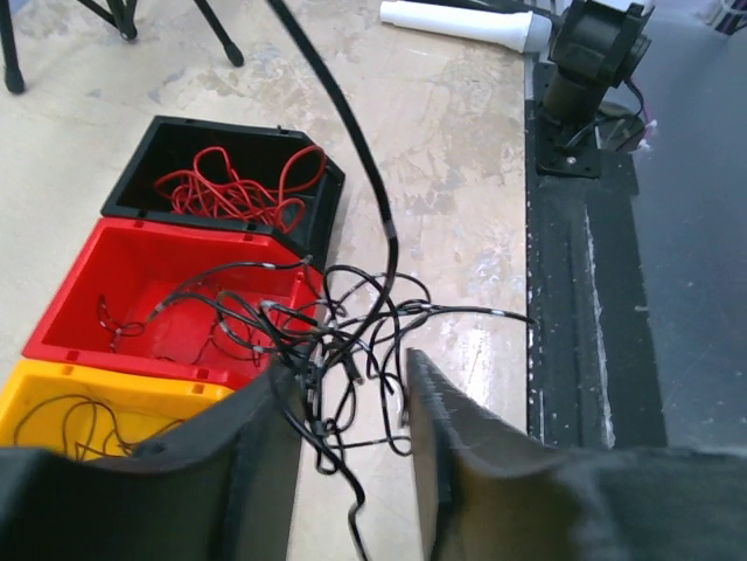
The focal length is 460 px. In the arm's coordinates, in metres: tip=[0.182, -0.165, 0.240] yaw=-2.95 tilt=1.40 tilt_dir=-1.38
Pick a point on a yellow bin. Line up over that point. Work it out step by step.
Yellow bin: at (86, 414)
Where the gripper would land: (364, 477)
Gap right in the image ≈ -0.207 m
Gap up in the image ≈ 0.039 m
Image right, in the arm's axes = (cos(yaw), sin(yaw)) = (cos(-2.95), sin(-2.95)) = (-0.982, -0.190)
Image up, in the arm's axes = (-sin(yaw), cos(yaw)) = (0.190, -0.982)
Move = gap right × image right + gap up × image up = -0.207 × (-0.982, -0.190) + 0.039 × (0.190, -0.982) = (0.211, 0.001) m
New position = tip + move = (0.182, -0.165) + (0.211, 0.001) = (0.393, -0.164) m
Distance to move = √(0.211² + 0.001²) = 0.211 m
Lined up already (within 0.02 m)? 0.211 ≥ 0.02, so no
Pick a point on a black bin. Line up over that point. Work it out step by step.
Black bin: at (258, 151)
Where the gripper would land: (364, 477)
Gap right in the image ≈ -0.103 m
Gap up in the image ≈ 0.278 m
Image right, in the arm's axes = (cos(yaw), sin(yaw)) = (cos(-2.95), sin(-2.95)) = (-0.982, -0.190)
Image up, in the arm's axes = (-sin(yaw), cos(yaw)) = (0.190, -0.982)
Move = gap right × image right + gap up × image up = -0.103 × (-0.982, -0.190) + 0.278 × (0.190, -0.982) = (0.154, -0.253) m
New position = tip + move = (0.182, -0.165) + (0.154, -0.253) = (0.336, -0.418) m
Distance to move = √(0.154² + (-0.253)²) = 0.296 m
Lined up already (within 0.02 m)? 0.296 ≥ 0.02, so no
